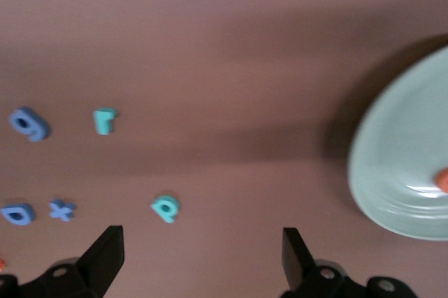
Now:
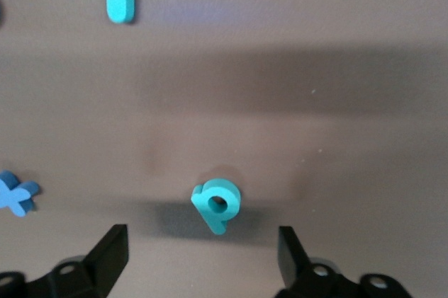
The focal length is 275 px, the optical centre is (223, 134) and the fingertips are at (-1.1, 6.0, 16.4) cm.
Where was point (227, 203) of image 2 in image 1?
[171, 208]
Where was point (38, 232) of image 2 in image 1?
[77, 228]
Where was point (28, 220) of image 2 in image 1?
[71, 223]
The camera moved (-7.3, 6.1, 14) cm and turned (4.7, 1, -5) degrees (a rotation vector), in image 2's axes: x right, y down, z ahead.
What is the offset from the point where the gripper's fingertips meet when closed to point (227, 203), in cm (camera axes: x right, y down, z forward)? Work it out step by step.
In image 1: (171, 208)
Lens distortion: small
With the camera's turn undone = (171, 208) rotated by (-4.7, -1, 5) degrees = (157, 228)
Parallax in x = 157 - 227 = -70 px
Pixels from centre = 157 - 223 = -66 px
Depth = (focal length * move right - pixels from centre * move ahead) / parallax = (275 * (-7.3) - (-66) * 14) / (-70) = (-2007.5 - (-924)) / (-70) = -1083.5 / (-70) = 15.5 cm
Right of the camera = (x - centre x) * depth / focal length = (227 - 223) * 15.5 / 275 = 0.2 cm
Down from the camera = (y - centre y) * depth / focal length = (203 - 134) * 15.5 / 275 = 3.9 cm
Offset = (right, down, depth) - fingertips = (0.2, 3.9, 15.5) - (-1.1, 6.0, 16.4) = (1.3, -2.1, -0.9) cm
If I closed now, would that point be between the fingertips? no
